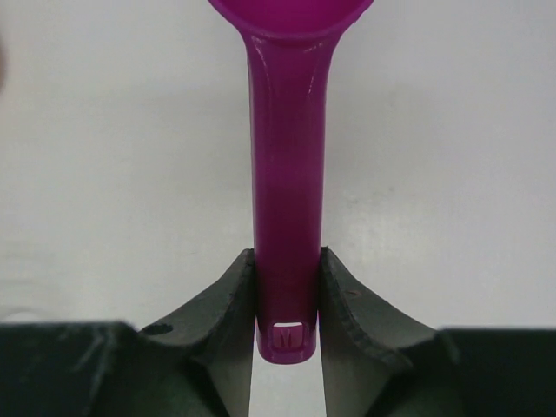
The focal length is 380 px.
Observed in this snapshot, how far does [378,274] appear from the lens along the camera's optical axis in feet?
0.940

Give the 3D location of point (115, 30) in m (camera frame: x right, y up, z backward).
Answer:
(-0.126, 0.138, -0.296)

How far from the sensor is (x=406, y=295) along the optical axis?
0.937ft

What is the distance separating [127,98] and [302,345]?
0.249 m

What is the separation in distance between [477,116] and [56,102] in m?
0.326

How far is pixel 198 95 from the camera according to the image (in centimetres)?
29.3

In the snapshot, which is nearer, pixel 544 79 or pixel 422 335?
pixel 422 335

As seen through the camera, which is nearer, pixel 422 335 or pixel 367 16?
pixel 422 335

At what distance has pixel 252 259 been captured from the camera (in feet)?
0.430

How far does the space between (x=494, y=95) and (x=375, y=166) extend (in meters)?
0.102

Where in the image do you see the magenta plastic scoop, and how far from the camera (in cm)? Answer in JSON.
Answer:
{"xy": [287, 165], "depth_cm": 11.0}

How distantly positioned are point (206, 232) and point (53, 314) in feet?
0.483

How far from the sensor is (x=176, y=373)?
0.049m

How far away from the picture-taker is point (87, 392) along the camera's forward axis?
3.1cm

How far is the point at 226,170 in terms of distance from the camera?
294 millimetres

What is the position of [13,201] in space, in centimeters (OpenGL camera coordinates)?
(-21.5, 0.5, -31.1)

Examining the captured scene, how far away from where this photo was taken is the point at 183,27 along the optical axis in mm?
291

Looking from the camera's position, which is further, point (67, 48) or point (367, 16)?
point (67, 48)
